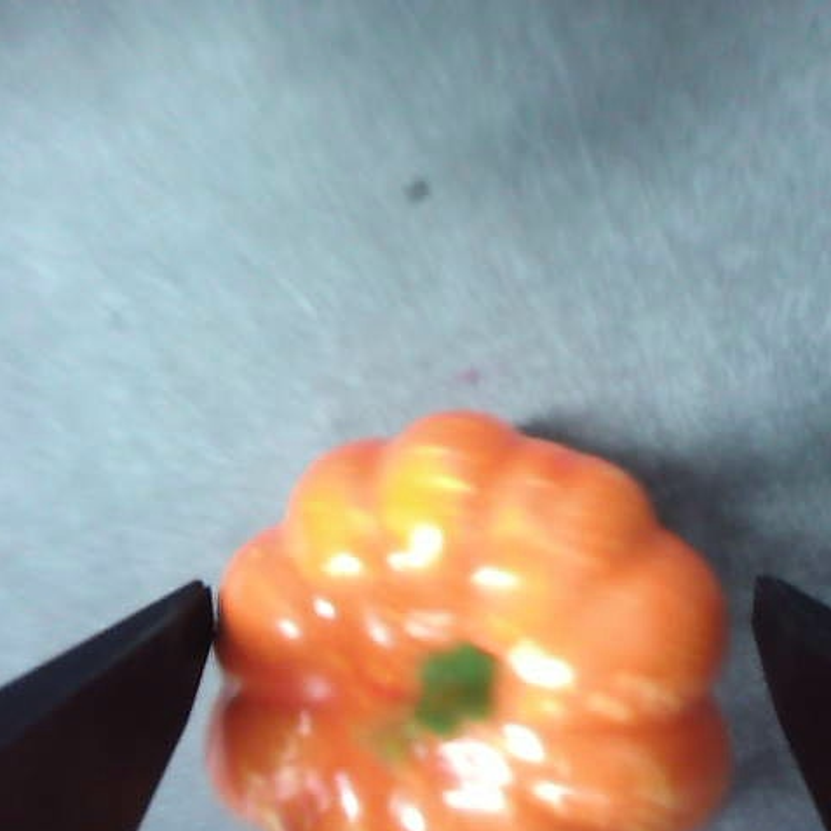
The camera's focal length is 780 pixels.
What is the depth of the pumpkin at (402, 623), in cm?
11.4
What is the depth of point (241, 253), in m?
0.174
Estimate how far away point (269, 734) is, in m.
0.111
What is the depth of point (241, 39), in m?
0.180
